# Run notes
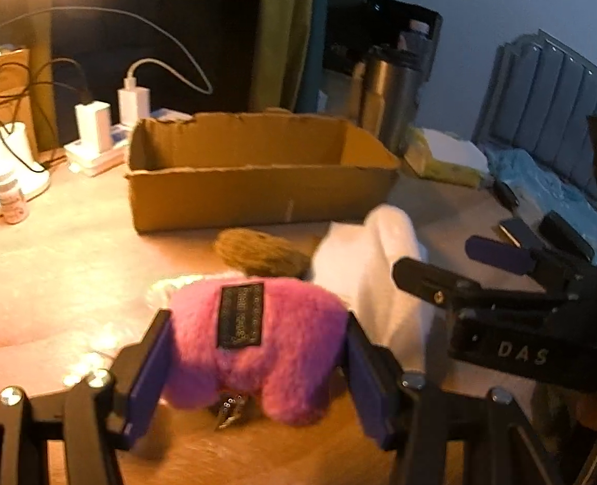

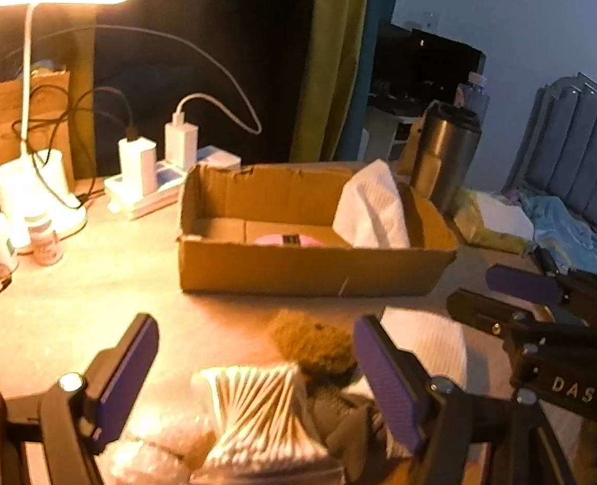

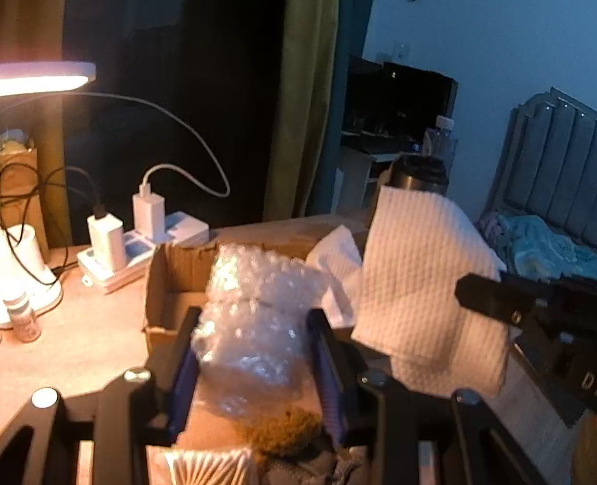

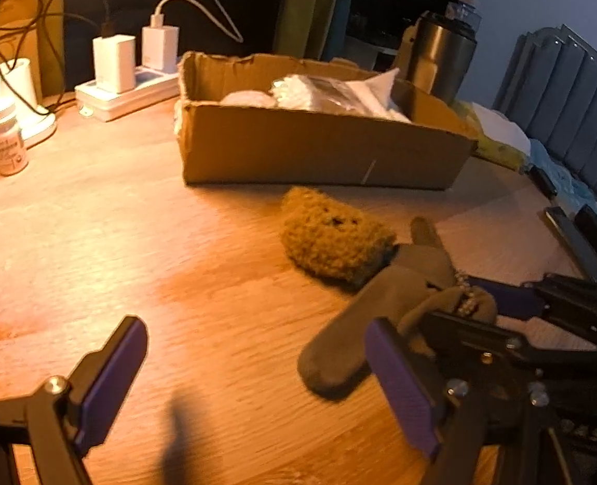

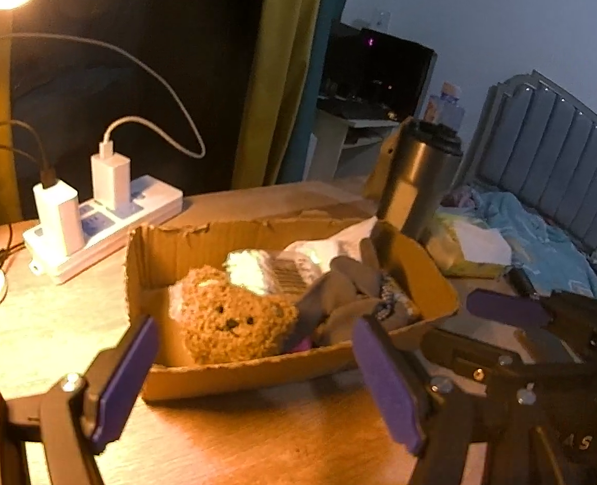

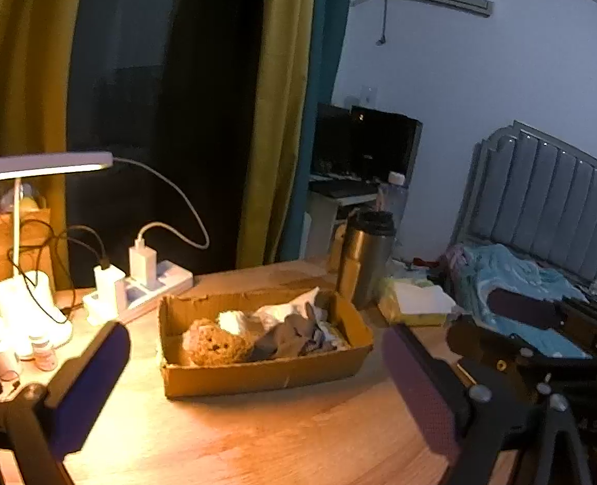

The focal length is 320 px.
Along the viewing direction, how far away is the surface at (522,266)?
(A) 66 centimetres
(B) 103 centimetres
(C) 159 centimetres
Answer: (C)
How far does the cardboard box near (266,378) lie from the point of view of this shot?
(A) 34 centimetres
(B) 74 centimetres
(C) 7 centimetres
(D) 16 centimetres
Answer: (A)
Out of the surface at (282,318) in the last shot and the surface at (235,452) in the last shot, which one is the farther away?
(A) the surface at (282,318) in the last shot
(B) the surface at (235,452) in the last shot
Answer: (A)
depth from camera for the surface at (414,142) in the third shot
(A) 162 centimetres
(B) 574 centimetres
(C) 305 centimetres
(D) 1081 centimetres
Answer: (A)
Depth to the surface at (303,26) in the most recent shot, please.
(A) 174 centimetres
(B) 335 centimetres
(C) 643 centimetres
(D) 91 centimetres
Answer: (D)
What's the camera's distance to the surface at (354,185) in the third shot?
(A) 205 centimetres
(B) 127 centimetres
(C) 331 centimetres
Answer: (B)
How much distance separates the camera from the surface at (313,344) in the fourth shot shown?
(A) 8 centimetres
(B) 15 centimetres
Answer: (B)
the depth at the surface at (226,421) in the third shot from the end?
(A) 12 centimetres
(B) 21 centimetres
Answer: (A)
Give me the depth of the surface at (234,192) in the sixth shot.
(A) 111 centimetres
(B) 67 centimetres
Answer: (A)
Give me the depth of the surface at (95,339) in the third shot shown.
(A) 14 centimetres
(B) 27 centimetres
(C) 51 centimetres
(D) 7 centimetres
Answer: (B)
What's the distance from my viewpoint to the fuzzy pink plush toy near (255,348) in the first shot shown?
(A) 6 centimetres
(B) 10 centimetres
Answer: (B)
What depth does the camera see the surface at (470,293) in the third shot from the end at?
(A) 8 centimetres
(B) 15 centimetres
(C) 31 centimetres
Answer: (B)
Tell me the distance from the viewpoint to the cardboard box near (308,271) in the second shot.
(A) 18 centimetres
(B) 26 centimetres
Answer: (B)
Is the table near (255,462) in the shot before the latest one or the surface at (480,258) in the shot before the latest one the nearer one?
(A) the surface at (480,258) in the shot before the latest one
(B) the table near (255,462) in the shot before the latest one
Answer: (B)
